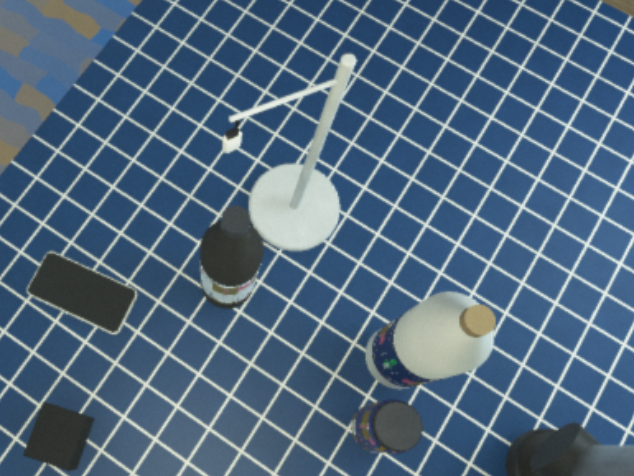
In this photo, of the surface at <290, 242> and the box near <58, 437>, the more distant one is the surface at <290, 242>.
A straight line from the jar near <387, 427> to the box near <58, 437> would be 40.8 cm long.
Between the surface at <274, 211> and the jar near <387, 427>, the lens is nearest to the jar near <387, 427>.
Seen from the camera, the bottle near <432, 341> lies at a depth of 76.4 cm.
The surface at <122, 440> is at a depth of 92.2 cm.
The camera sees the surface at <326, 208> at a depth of 104.4 cm.
